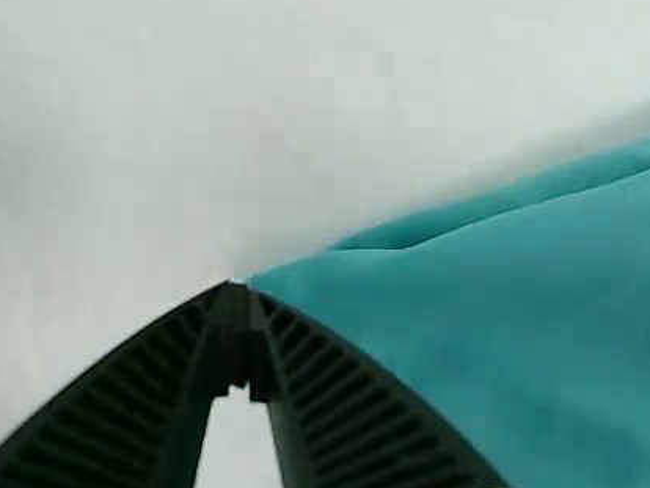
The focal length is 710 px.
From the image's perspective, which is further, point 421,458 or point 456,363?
point 456,363

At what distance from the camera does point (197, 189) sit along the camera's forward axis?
0.218 meters

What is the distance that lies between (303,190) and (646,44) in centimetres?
10.4

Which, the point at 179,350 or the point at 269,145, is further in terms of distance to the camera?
the point at 269,145

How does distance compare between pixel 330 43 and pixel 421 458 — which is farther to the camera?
pixel 330 43

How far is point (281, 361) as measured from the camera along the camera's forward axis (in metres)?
0.109

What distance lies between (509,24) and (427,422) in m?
0.141

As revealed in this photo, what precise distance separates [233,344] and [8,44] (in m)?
0.139

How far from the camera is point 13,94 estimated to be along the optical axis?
0.684ft

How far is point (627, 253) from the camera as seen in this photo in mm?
197

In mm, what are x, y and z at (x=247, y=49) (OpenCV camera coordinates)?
(-23, -58, 209)

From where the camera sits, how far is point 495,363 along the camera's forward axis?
20.4cm

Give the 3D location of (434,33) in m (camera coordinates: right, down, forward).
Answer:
(0.032, -0.061, 0.206)

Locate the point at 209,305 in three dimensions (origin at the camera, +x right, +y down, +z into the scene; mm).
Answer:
(-20, 11, 125)

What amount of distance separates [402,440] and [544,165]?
0.460 ft

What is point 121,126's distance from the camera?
8.35 inches

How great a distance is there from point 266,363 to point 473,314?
10.0cm

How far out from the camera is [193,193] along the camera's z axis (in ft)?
0.715

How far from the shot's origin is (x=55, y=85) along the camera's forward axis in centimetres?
20.9

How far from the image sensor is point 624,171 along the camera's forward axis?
207 mm
